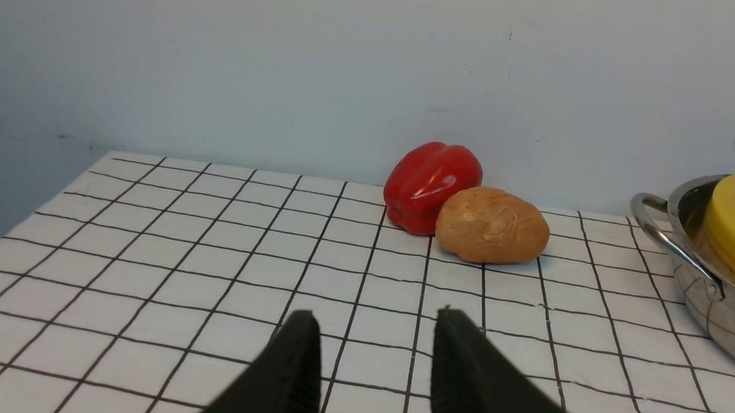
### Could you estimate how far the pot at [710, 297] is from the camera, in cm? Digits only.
39.1

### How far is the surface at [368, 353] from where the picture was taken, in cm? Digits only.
37.8

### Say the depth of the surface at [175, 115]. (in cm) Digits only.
59.3

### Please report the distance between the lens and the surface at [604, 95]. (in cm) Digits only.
54.9

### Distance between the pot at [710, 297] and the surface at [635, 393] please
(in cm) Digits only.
8.6

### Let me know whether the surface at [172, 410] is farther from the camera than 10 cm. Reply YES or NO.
YES

